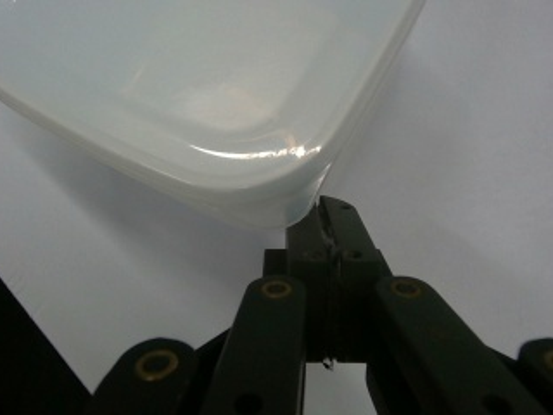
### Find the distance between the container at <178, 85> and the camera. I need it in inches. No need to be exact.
Looks like 6 inches.

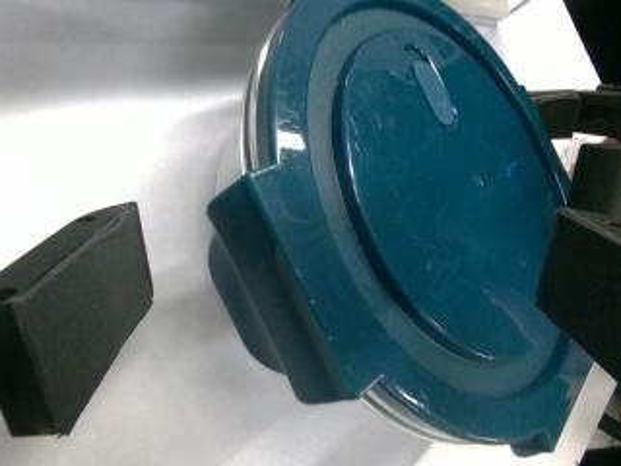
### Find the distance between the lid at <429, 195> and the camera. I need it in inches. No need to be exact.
Looks like 4 inches.

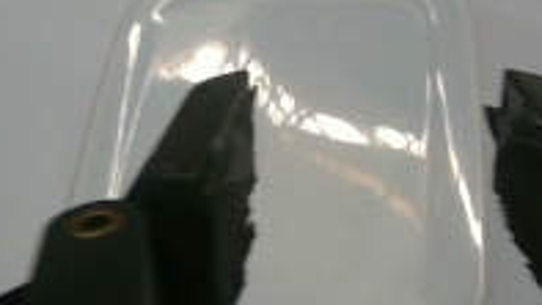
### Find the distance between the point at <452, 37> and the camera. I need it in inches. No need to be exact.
Looks like 9 inches.

